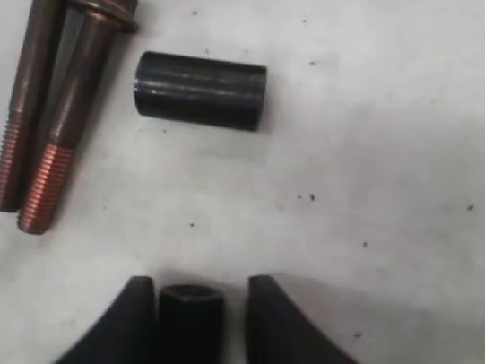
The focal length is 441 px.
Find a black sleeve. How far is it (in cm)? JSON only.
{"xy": [190, 342], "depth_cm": 10.8}
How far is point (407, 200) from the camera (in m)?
0.123
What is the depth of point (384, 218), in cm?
12.3
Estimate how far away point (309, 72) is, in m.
0.128
